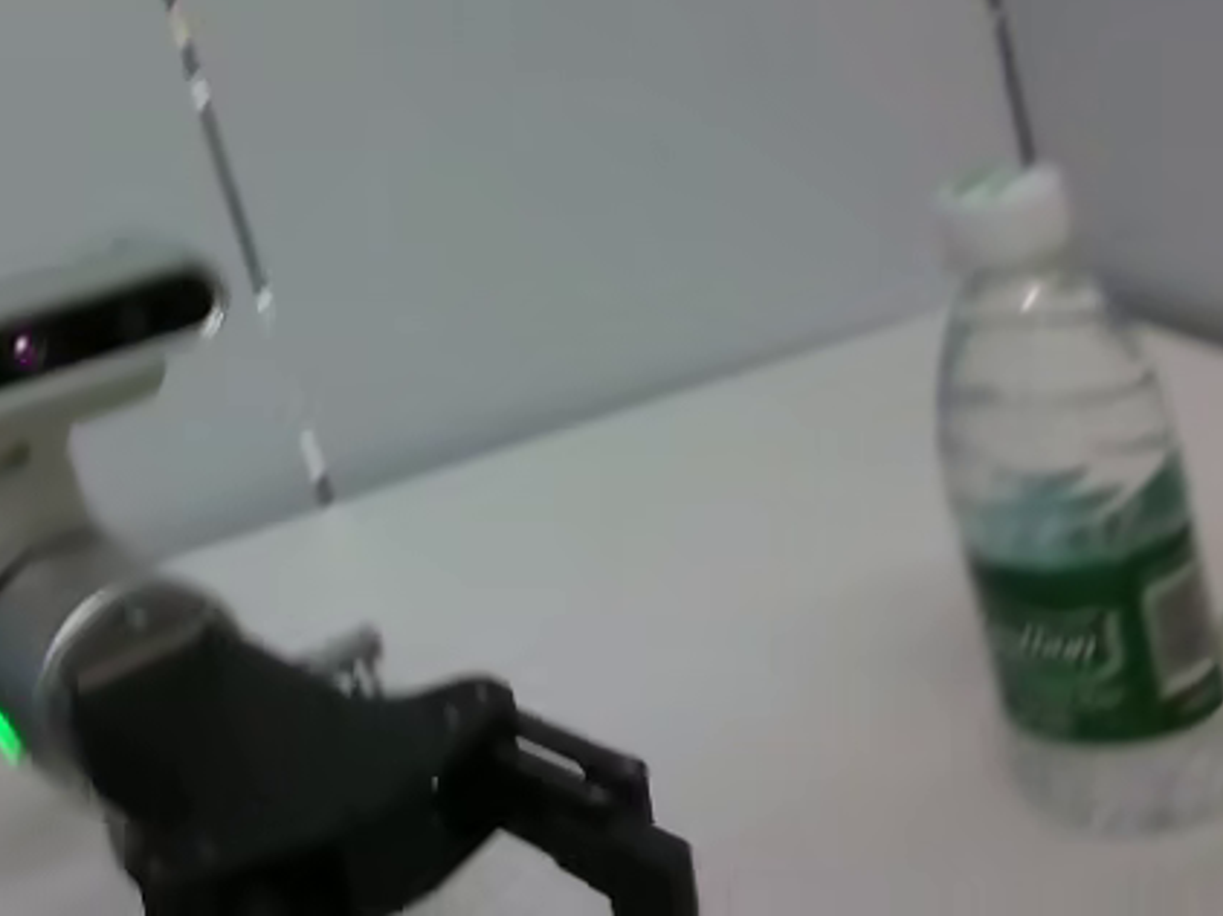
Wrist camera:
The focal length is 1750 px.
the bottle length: 0.177 meters
